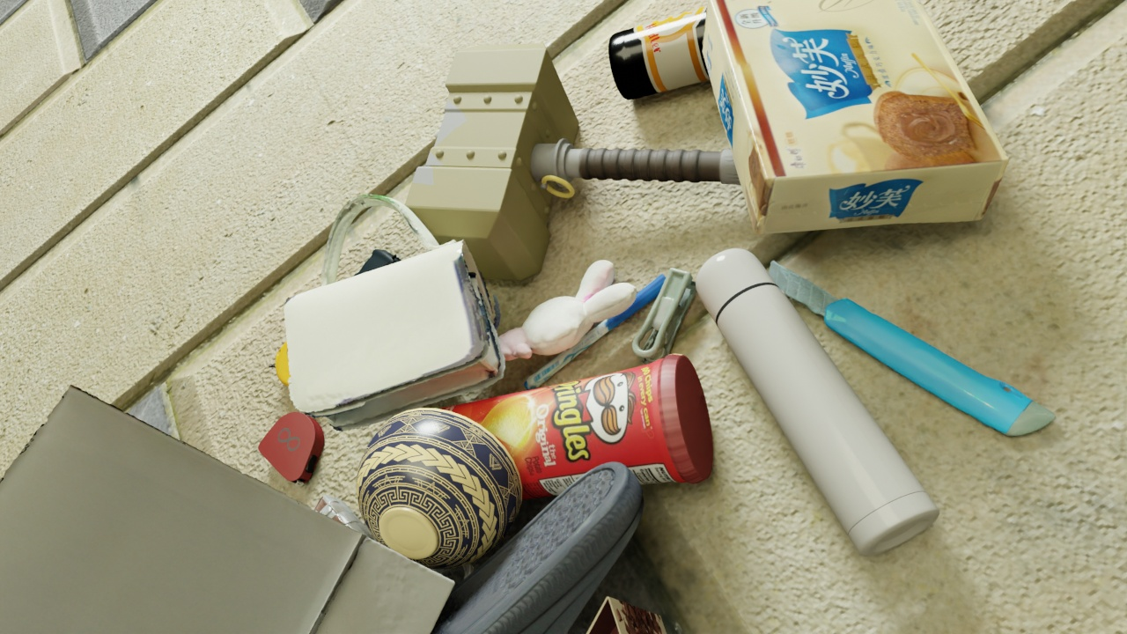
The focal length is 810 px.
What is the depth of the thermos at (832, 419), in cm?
53.4
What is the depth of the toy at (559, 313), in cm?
63.4
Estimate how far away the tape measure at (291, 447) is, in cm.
71.8
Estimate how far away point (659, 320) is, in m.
0.600
